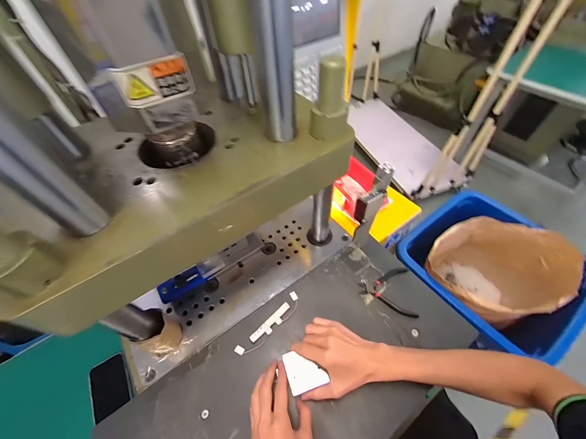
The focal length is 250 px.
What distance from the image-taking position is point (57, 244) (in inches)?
10.55

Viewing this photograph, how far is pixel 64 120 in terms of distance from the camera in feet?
1.154

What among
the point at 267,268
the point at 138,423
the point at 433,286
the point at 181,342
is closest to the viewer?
the point at 138,423

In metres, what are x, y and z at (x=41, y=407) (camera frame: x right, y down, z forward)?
(-0.705, 0.527, 0.695)

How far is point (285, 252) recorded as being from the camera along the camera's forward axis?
59.7 cm

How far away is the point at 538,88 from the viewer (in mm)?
1343

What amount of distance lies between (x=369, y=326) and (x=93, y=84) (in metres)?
0.556

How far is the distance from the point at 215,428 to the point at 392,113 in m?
2.616

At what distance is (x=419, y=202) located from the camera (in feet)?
5.807

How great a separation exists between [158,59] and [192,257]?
0.359m

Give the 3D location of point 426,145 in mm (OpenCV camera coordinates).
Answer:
(1117, -620, 2077)

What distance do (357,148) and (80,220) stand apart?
2081 mm

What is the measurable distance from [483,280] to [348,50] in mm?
1010

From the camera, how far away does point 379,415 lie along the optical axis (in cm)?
40.3

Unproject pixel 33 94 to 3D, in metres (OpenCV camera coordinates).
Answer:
(-0.259, -0.125, 0.247)

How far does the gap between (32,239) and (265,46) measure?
1.023 feet

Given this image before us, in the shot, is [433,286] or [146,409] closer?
[146,409]

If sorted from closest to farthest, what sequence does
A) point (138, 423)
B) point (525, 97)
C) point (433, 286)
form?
point (138, 423) → point (433, 286) → point (525, 97)

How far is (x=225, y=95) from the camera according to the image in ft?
1.481

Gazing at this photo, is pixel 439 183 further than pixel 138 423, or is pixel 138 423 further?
pixel 439 183

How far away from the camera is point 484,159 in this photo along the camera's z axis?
1.785 meters

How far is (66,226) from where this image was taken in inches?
10.60

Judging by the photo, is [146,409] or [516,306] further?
[516,306]
